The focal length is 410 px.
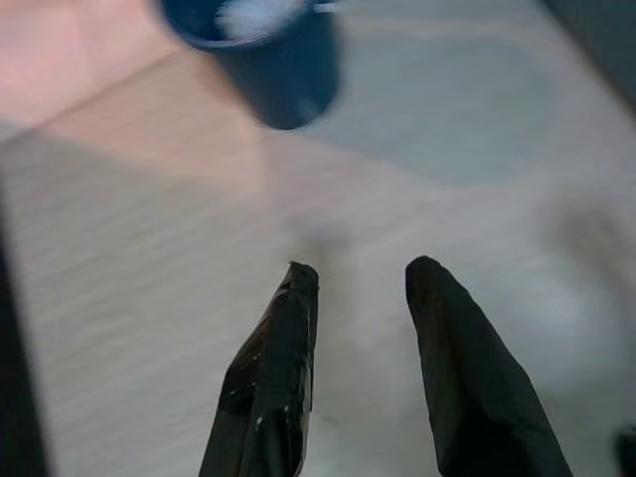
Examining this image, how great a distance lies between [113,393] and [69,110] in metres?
0.64

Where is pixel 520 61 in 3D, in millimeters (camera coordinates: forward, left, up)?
(793, -389, 348)

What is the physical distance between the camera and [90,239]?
84.2cm

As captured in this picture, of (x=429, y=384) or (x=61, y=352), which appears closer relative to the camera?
(x=429, y=384)

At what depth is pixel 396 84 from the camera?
818 mm

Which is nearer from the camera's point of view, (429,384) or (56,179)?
(429,384)

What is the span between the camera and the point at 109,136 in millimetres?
892

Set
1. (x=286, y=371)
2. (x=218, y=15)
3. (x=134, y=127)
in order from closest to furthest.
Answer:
(x=286, y=371) < (x=218, y=15) < (x=134, y=127)

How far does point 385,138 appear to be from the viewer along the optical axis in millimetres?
799

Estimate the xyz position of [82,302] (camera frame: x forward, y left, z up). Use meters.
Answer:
(0.817, 0.477, -0.128)

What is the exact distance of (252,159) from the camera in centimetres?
82.1

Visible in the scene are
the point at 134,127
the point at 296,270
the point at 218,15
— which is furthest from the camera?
the point at 134,127

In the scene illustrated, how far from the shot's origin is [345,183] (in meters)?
0.79

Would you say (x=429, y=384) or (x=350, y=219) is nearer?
(x=429, y=384)

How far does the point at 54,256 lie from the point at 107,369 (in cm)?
26.7

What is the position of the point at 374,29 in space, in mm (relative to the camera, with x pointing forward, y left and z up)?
(849, -111, 438)

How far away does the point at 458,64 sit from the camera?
0.81 m

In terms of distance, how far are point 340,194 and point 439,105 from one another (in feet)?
0.86

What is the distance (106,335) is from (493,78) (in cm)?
90.7

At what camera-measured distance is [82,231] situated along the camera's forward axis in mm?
849

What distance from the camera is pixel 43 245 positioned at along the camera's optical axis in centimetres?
85.7

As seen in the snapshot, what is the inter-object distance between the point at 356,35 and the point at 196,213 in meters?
0.50

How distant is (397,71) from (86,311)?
2.581ft
